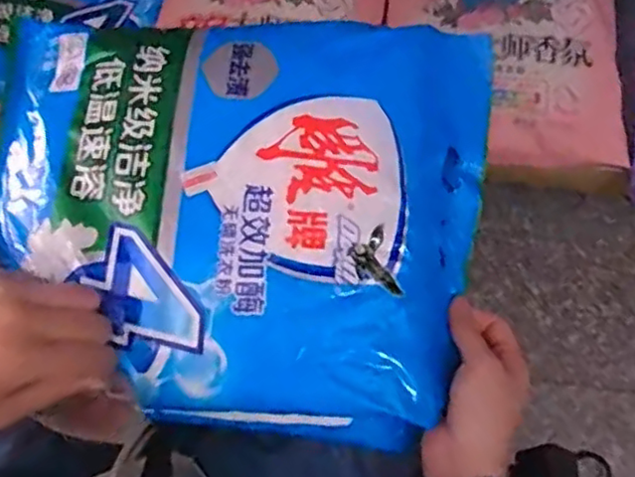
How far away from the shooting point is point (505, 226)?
0.80m

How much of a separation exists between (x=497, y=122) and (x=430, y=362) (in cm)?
32.5

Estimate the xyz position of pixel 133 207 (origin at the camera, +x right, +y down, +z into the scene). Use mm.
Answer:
(-110, -20, 399)

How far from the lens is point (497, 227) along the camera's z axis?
796 mm

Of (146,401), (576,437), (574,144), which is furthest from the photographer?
(576,437)

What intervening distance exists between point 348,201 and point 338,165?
24 mm

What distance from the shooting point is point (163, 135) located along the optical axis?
0.41m

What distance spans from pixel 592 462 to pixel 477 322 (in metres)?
0.42

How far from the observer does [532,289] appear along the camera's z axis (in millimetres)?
776

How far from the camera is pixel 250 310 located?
0.38 m

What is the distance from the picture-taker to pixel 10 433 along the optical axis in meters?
0.47

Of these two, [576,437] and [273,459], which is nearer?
[273,459]

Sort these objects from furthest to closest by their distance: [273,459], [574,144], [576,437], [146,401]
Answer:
[576,437] → [574,144] → [273,459] → [146,401]

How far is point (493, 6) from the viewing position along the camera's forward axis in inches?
25.87

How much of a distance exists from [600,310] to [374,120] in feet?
1.63

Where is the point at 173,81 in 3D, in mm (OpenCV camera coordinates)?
(-93, -103, 420)

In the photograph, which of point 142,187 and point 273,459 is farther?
point 273,459

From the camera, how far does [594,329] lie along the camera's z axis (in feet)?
2.49

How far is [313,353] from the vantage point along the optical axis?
0.38 m

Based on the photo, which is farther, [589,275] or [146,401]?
[589,275]

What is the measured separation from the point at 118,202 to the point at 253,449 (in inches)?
7.36

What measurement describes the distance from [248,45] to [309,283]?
0.17m

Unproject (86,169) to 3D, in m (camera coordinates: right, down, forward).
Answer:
(-0.142, -0.044, 0.410)
